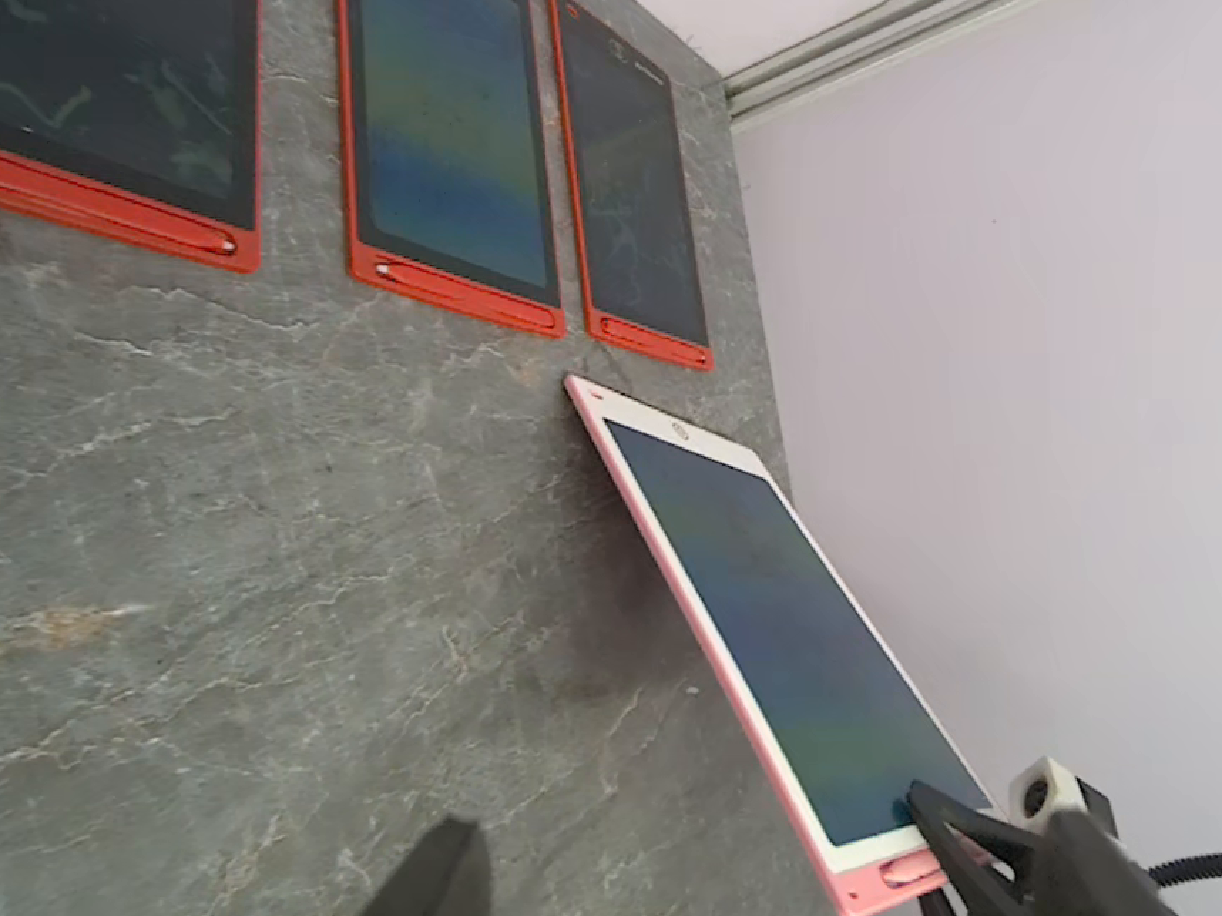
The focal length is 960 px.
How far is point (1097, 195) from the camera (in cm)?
75.5
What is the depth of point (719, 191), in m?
0.78
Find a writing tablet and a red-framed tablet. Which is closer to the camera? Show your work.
Writing tablet: at (637, 261), depth: about 62.4 cm
Red-framed tablet: at (10, 30), depth: about 30.7 cm
Comparison: 30.7 < 62.4
Closer: red-framed tablet
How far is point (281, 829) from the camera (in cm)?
31.9
